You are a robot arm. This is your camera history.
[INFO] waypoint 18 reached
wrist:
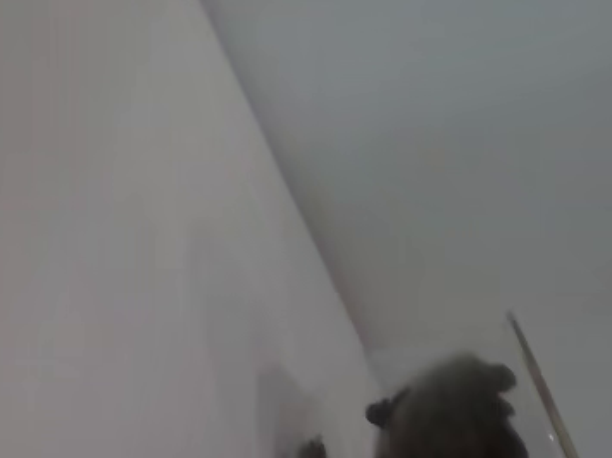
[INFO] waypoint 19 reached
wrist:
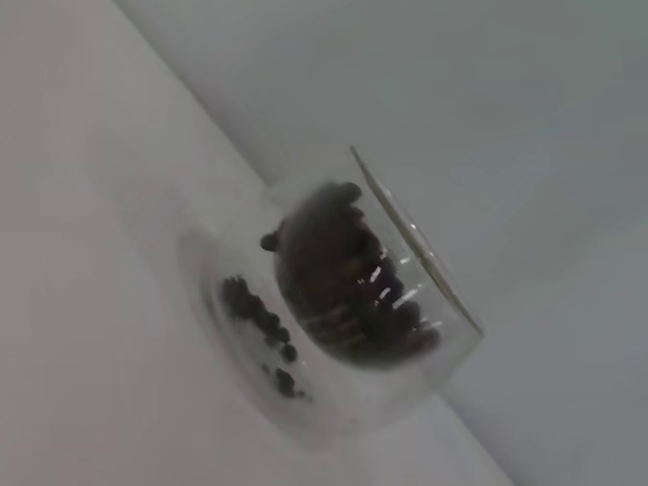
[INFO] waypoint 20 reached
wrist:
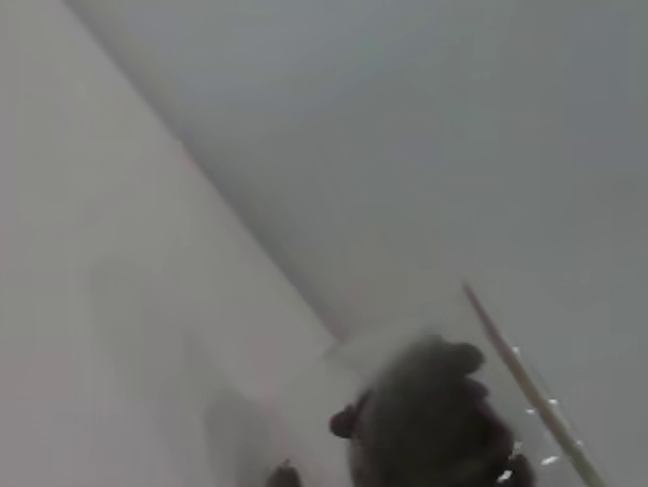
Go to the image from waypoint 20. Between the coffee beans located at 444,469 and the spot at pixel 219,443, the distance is 7 centimetres.
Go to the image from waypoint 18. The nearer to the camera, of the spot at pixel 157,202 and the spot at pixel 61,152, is the spot at pixel 61,152.
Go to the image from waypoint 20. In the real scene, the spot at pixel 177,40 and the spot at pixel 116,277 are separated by 23 centimetres, point to point.
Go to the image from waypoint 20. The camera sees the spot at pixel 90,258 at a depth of 32 centimetres.
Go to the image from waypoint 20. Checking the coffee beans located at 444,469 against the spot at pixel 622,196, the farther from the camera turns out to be the spot at pixel 622,196.
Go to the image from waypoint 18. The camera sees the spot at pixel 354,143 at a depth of 54 centimetres.
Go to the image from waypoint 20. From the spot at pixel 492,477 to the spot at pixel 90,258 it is 12 centimetres.
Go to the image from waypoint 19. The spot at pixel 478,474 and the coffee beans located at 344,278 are 37 centimetres apart.
